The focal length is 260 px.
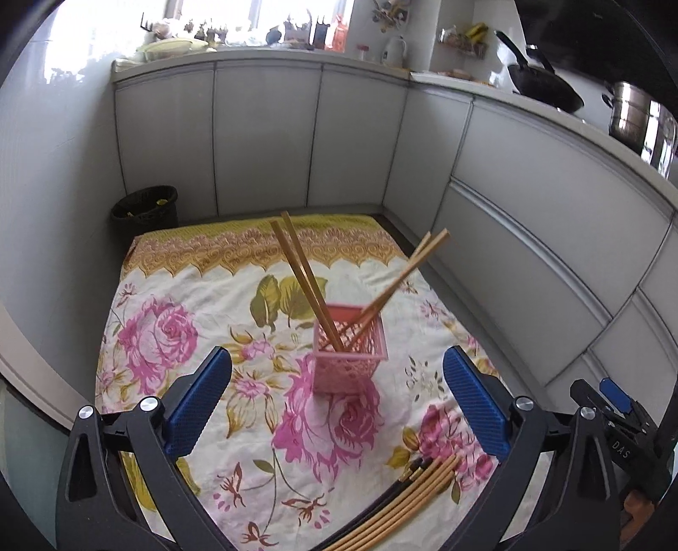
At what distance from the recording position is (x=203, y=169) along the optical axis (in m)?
0.86

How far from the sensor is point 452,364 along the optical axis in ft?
0.35

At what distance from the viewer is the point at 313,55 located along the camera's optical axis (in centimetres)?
70.5

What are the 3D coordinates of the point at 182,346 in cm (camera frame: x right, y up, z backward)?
(-22.9, -10.1, -32.4)

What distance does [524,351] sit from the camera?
0.66m

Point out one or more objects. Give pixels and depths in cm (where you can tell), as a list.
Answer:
- black waste bin (146, 207)
- floral cloth (169, 338): 32.8 cm
- wok (543, 84)
- pink lattice basket (350, 360): 26.2 cm
- steel pot (636, 114)

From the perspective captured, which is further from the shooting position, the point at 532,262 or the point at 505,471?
the point at 532,262

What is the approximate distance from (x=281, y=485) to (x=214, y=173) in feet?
3.36

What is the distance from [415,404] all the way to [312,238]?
397 mm

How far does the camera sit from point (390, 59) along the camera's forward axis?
3.680 ft

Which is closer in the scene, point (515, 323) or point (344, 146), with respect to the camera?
point (515, 323)

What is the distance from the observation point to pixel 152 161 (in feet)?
2.42

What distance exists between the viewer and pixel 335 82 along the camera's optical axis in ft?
2.67

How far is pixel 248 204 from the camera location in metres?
1.04

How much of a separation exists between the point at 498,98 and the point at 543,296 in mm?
609

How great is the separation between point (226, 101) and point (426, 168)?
2.692 feet

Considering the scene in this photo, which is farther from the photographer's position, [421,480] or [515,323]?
[515,323]

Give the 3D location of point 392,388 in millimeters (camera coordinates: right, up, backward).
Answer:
(74, -153, -336)
